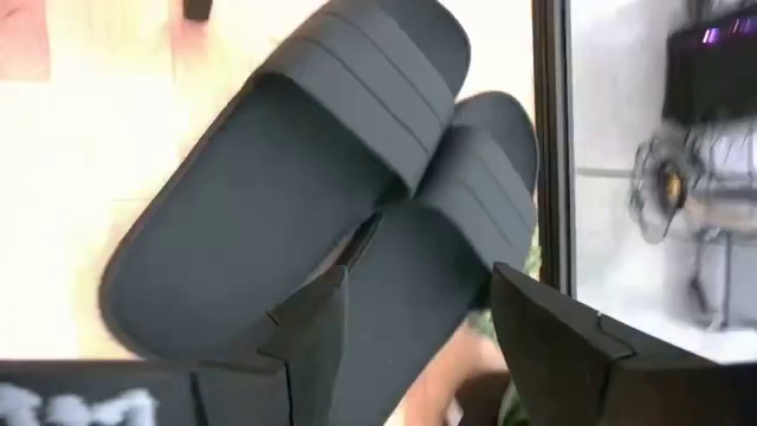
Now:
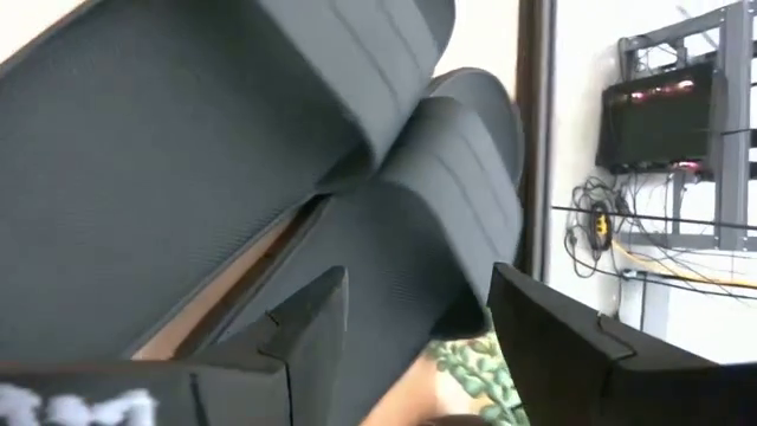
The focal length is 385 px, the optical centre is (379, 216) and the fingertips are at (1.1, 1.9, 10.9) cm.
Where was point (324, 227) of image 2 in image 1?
[380, 238]
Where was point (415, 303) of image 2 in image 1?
[451, 289]
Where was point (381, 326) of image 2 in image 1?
[427, 302]
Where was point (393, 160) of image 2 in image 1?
[424, 186]
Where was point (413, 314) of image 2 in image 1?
[450, 296]
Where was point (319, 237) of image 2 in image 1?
[377, 245]
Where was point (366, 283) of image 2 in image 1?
[410, 277]
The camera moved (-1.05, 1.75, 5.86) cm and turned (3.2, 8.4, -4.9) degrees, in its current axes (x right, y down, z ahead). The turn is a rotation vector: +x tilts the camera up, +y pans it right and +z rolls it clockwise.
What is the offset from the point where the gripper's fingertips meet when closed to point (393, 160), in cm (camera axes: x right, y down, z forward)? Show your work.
In image 1: (424, 186)
Lens distortion: small
With the camera's turn undone = (424, 186) rotated by (-3.2, -8.4, 4.9) degrees = (369, 209)
Shift in y = 209 - 160 = 49 px
Pixels from centre = 209 - 216 = -7 px
Depth = (focal length * move down - pixels from centre * move ahead) / shift = (385 * 1.75 - (-7) * 5.86) / 49 = (673.75 - (-41.02)) / 49 = 714.77 / 49 = 14.6 cm
Right of the camera = (x - centre x) * depth / focal length = (393 - 379) * 14.6 / 385 = 0.5 cm
Down from the camera = (y - centre y) * depth / focal length = (160 - 216) * 14.6 / 385 = -2.1 cm
From the fingertips = (right, down, depth) - fingertips = (0.5, -2.1, 14.6) - (1.1, 1.9, 10.9) = (-0.6, -4.0, 3.7) cm
Between the fingers? no
